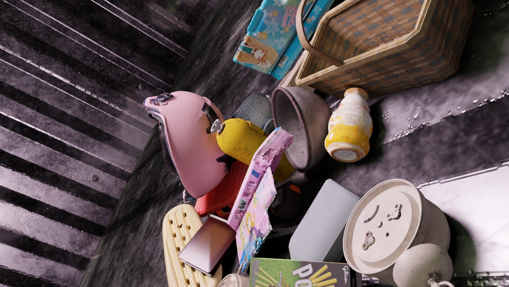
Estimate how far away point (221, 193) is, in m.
0.778
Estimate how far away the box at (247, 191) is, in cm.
60.3
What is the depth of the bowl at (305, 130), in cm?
60.2
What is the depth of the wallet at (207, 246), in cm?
72.6
